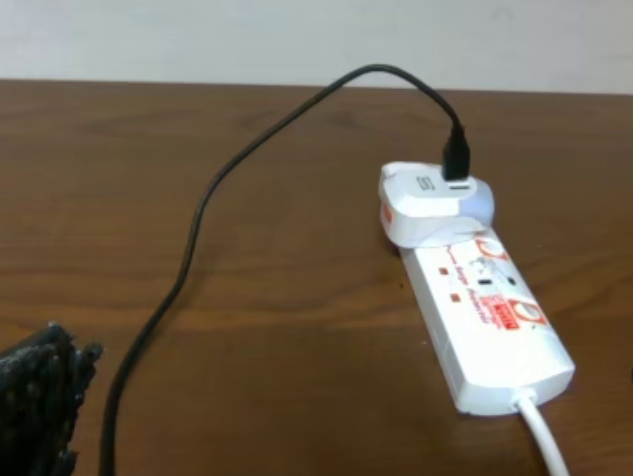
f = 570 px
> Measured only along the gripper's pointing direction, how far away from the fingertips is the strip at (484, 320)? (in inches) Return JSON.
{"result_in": 6.8}
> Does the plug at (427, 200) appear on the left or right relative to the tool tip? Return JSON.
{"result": "right"}
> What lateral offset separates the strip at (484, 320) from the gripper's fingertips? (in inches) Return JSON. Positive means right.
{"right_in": 2.9}
